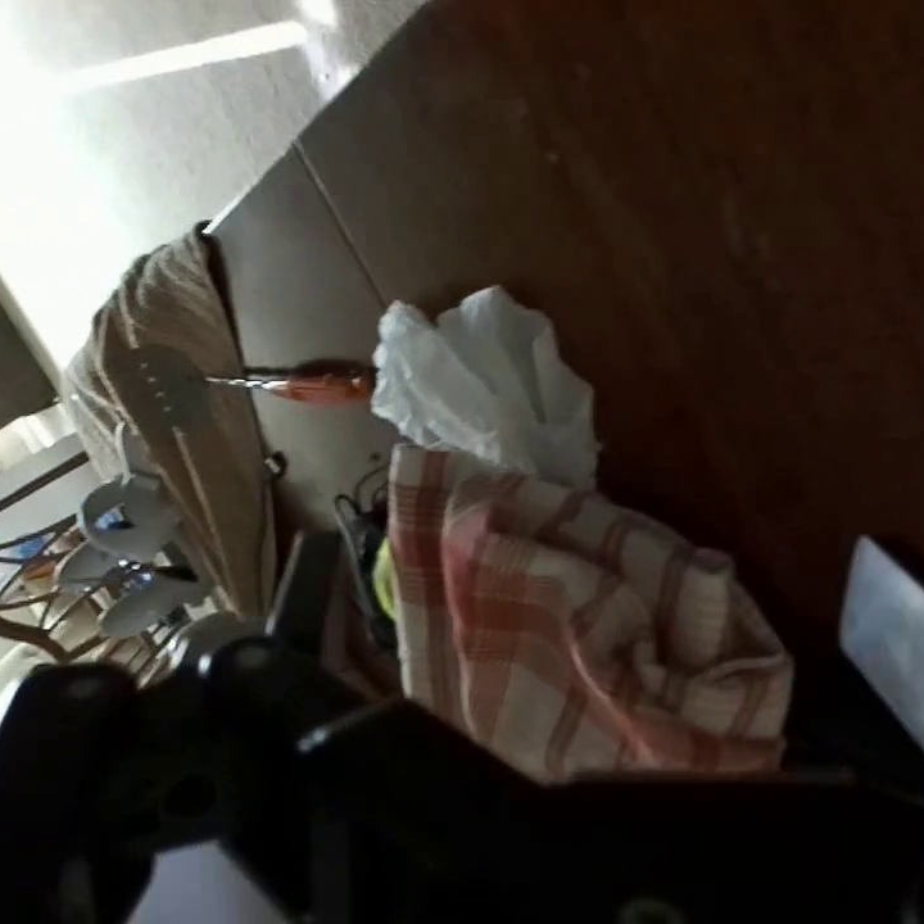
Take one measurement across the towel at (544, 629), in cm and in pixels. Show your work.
True size ≈ 17.1 cm
Edge pixels: (396, 585), (788, 703)
Size in the image = √((788 - 396)² + (703 - 585)²) = 409 px
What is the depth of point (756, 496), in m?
0.348
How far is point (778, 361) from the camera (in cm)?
30.8
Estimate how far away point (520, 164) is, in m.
0.347
